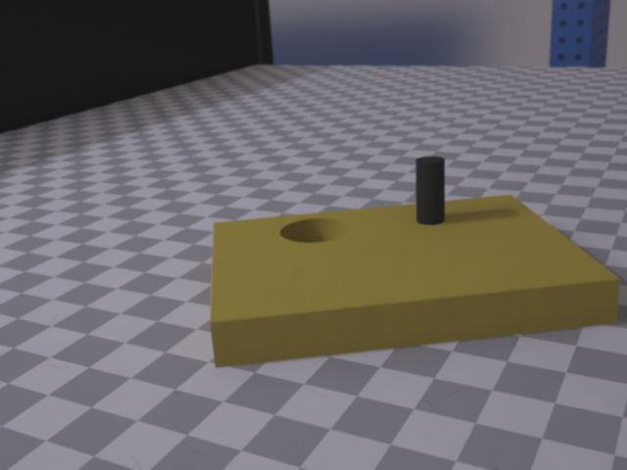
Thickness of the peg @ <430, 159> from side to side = 14 mm
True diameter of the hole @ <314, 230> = 35 mm
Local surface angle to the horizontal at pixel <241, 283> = 0°
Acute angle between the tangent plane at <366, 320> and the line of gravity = 0°
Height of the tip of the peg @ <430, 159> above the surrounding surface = 32 mm
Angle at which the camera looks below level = 20°
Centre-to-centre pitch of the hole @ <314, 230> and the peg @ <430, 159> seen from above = 59 mm
